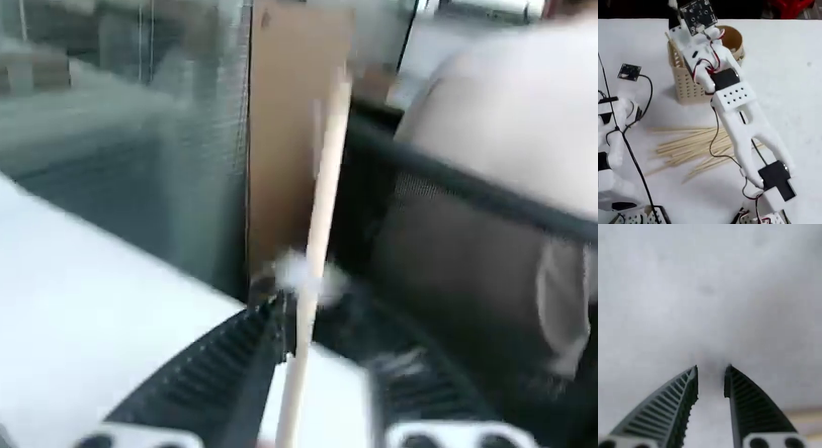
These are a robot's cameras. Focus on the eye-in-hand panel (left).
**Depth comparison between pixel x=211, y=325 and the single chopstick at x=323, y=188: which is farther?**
Pixel x=211, y=325.

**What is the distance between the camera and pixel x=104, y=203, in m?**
0.864 metres.

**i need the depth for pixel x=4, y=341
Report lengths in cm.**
36.4 centimetres.

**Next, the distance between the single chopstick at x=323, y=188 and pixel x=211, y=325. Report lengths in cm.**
32.4 centimetres.

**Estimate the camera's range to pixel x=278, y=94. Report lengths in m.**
1.166 metres.

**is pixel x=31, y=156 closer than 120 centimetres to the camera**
Yes.

